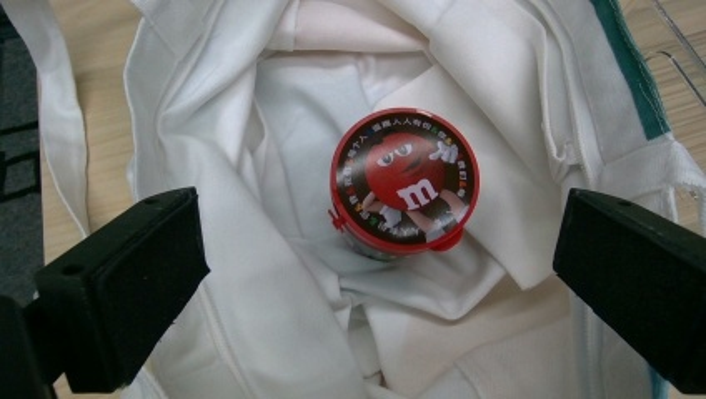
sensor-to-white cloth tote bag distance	6.1 inches
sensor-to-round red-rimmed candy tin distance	6.0 inches
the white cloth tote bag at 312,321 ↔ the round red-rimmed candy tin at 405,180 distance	2.8 inches
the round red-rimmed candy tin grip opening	2.5 inches
